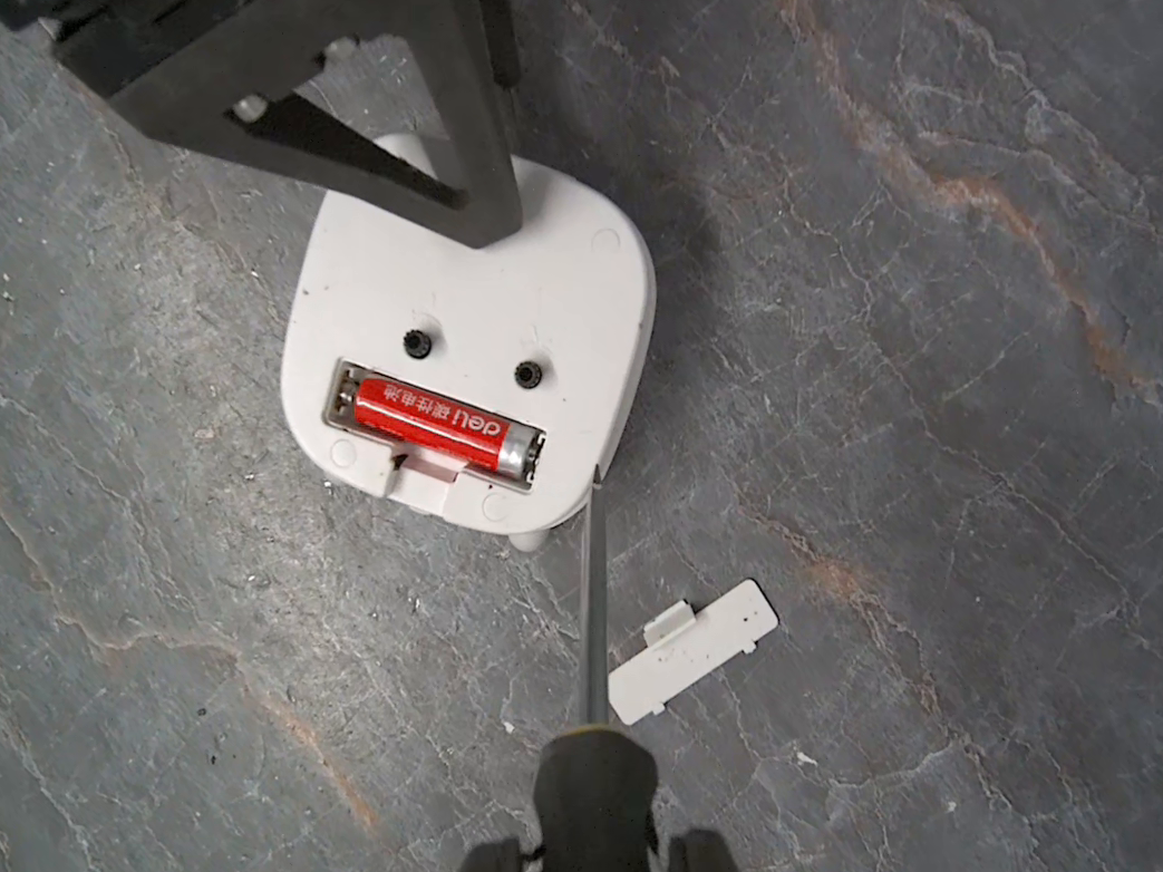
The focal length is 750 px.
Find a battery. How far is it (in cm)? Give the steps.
Pixel: (381, 405)
Endpoints: (337, 390), (536, 458)
Span in pixels = √((536 − 337)² + (458 − 390)²) = 210 px
Real span ≈ 5.5 cm
Distance = focal length × real span ÷ span in pixels = 750 × 5.5 ÷ 210 = 19.6 cm
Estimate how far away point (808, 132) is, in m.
0.225
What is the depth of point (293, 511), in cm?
24.1
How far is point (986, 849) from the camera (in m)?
0.245
